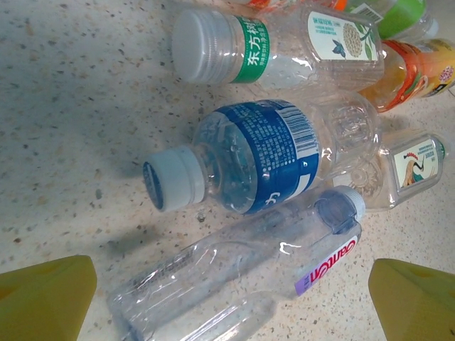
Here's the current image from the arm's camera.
Q1. If we want the gripper farther from the blue-labelled bottle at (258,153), do we nudge it right or left?
A1. Left

Q2. Toward the blue-labelled bottle at (258,153), how far does the blue label at (279,133) need to go in each camera direction: left/right, up/down, forward/back?
A2. Left by 1.1 cm, down by 1.1 cm, back by 0.7 cm

